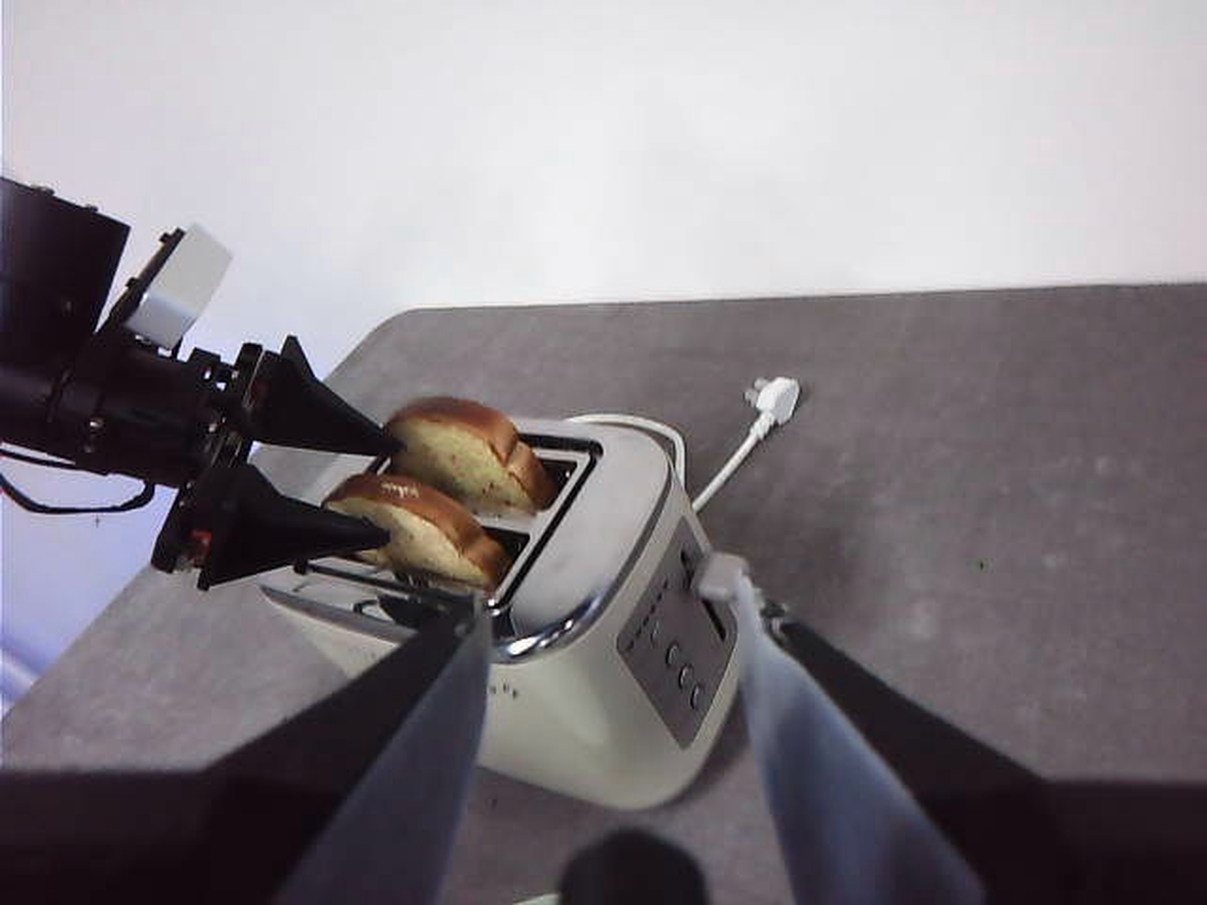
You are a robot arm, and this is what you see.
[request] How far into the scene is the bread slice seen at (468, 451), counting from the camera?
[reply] I'd estimate 19 in.
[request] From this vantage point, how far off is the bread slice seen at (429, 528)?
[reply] That's 17 in.
